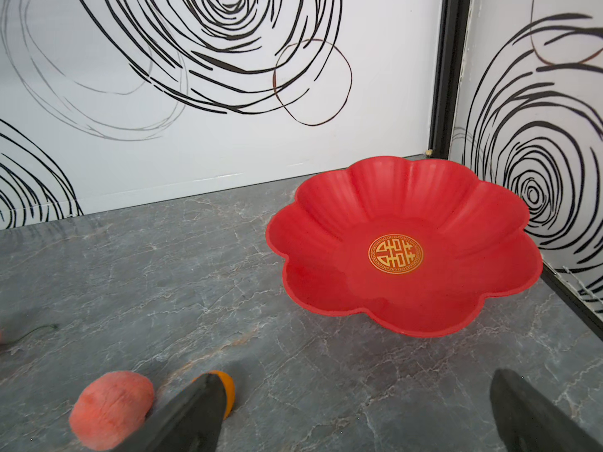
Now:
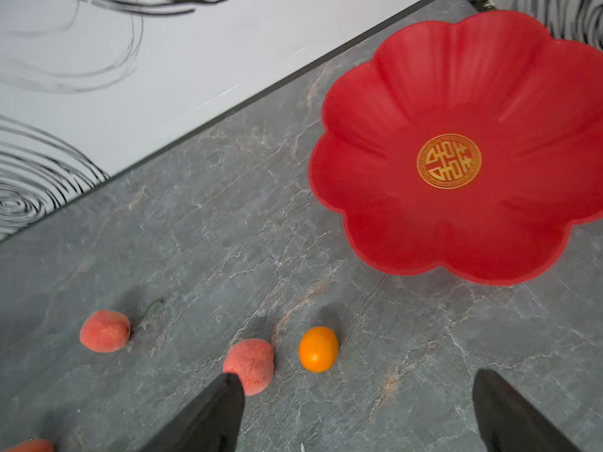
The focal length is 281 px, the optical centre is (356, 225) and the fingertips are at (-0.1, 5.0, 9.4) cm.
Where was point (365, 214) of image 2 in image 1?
[308, 271]
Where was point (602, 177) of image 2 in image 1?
[513, 268]
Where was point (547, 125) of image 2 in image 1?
[476, 238]
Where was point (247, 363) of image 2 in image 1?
[114, 392]
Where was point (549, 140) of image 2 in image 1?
[477, 249]
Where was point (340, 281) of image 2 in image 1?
[263, 337]
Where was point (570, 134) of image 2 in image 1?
[492, 244]
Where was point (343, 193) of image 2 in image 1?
[293, 250]
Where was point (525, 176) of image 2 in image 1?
[458, 274]
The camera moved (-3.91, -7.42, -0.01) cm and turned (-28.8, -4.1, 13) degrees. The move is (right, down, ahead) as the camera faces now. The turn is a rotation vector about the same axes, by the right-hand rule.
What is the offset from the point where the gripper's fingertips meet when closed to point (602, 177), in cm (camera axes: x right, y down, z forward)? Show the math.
In image 1: (513, 268)
Lens distortion: small
With the camera's turn undone = (513, 268) rotated by (28.8, 4.1, -13) degrees = (545, 76)
Shift in y = 76 - 177 = -101 px
Pixels from centre = 76 - 225 = -149 px
Depth = (focal length * move down - pixels from centre * move ahead) / shift = (281 * (-7.42) - (-149) * (-0.01)) / (-101) = (-2085.02 - 1.49) / (-101) = -2086.51 / (-101) = 20.7 cm
Right of the camera ≈ 18.2 cm
Down from the camera ≈ -3.4 cm
Offset = (right, down, depth) - fingertips = (18.2, -3.4, 20.7) - (-0.1, 5.0, 9.4) = (18.3, -8.4, 11.3) cm
Is that point where the fingertips would close? no
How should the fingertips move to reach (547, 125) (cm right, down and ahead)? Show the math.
In image 1: (476, 238)
Lens distortion: small, but non-square pixels can throw off triangulation
Estimated depth ≈ 24.8 cm
Right of the camera ≈ 16.9 cm
Down from the camera ≈ -8.3 cm
Offset = (right, down, depth) - fingertips = (16.9, -8.3, 24.8) - (-0.1, 5.0, 9.4) = (17.0, -13.3, 15.4) cm
Is that point where the fingertips would close? no
